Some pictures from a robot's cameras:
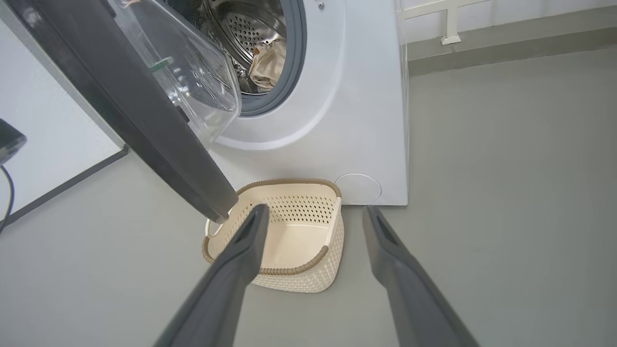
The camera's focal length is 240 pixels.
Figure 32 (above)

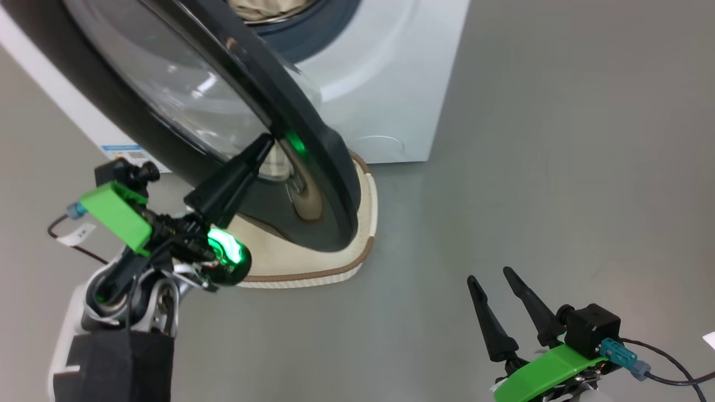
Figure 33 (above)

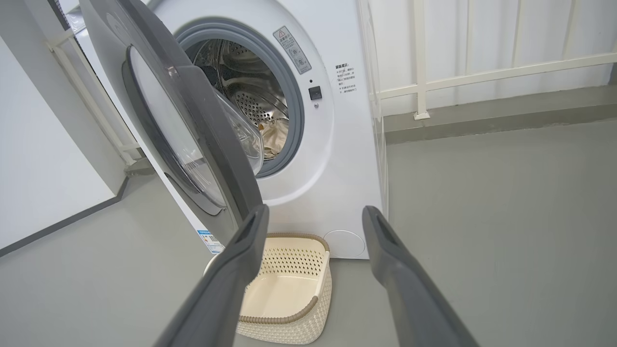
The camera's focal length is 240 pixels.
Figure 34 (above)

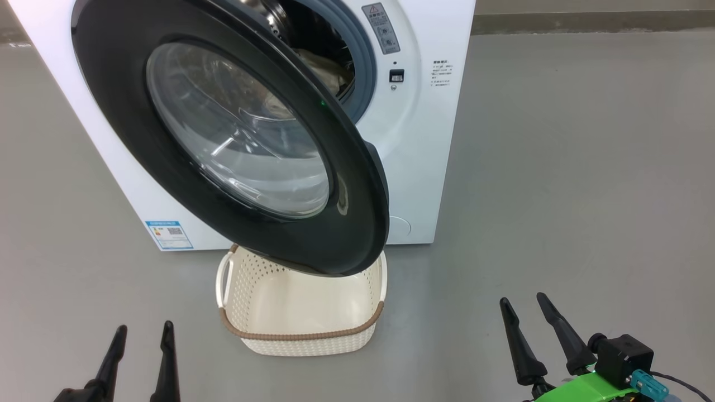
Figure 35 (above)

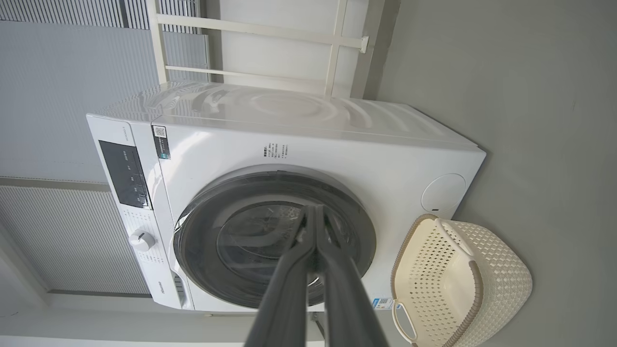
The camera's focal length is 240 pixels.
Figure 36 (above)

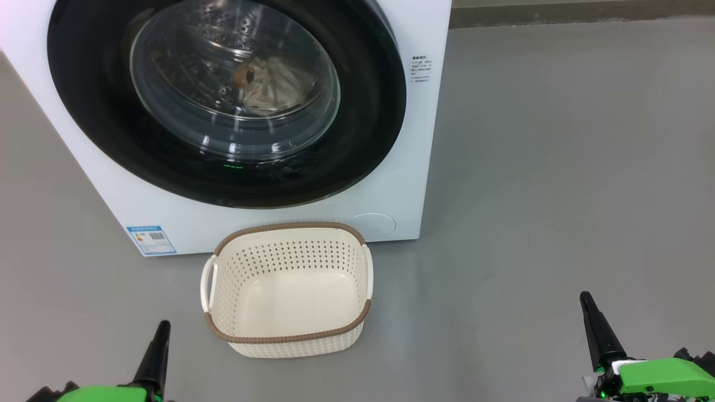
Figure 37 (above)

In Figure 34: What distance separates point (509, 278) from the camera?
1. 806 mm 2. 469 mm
2
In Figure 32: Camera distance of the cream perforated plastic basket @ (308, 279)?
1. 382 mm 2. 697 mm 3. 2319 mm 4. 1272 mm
1
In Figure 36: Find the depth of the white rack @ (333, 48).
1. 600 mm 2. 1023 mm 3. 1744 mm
2
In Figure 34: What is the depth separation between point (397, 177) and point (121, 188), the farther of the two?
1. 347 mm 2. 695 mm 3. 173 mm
2
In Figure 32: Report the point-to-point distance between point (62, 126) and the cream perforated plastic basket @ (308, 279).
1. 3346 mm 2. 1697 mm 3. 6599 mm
2
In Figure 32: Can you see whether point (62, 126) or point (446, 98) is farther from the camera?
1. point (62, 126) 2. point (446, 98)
1
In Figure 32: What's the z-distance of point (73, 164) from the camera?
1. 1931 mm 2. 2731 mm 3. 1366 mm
3
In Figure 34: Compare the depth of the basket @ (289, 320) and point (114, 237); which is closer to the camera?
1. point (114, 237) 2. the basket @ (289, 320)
2
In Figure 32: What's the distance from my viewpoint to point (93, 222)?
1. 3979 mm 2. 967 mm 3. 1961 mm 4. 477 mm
2
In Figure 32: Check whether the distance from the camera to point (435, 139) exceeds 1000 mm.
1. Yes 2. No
2
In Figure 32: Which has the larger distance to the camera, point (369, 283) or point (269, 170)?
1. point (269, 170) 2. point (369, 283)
1
